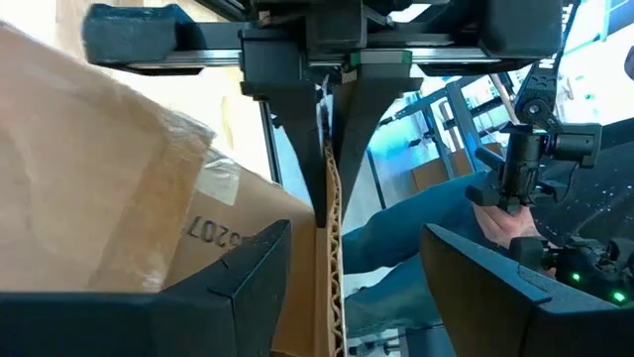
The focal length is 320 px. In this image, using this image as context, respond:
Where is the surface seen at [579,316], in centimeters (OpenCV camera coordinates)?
(3.7, 1.9, 4.5)

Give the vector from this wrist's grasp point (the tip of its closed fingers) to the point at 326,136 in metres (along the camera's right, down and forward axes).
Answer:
(-0.007, -0.042, 0.055)

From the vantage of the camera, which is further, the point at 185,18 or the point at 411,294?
the point at 411,294

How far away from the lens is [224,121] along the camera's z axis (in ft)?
1.27

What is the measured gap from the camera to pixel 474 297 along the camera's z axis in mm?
69

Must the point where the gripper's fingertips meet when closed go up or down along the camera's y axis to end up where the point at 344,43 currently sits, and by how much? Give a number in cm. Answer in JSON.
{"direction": "up", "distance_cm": 7.4}

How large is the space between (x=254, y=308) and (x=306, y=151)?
94 mm

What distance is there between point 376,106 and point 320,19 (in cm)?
4.5

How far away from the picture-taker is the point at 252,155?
1.325 ft

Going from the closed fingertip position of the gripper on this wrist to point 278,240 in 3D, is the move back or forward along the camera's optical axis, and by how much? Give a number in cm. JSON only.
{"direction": "back", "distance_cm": 2.2}

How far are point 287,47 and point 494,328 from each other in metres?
0.12

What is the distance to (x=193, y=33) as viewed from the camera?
5.28 inches

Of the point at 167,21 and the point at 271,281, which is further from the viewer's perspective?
the point at 167,21

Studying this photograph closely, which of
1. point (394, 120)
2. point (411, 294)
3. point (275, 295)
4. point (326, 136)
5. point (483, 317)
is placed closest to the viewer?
point (483, 317)

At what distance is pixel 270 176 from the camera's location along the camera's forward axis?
16.61 inches

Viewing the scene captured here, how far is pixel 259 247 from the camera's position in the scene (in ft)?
0.27

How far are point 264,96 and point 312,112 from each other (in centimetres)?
2.2

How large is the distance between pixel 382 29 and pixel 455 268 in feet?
0.35

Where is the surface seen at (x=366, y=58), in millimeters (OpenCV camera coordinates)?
(20, -53, 136)

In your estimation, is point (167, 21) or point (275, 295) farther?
point (167, 21)

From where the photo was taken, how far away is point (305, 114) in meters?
0.14

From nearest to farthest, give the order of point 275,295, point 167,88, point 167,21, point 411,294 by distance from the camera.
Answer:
point 275,295 → point 167,21 → point 167,88 → point 411,294

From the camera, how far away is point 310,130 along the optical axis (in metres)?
0.15

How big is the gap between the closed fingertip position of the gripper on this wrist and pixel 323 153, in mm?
59

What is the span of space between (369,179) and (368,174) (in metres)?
0.04

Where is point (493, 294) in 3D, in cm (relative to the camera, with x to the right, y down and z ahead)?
(3.5, 2.3, 6.4)

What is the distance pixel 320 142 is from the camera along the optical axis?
152mm
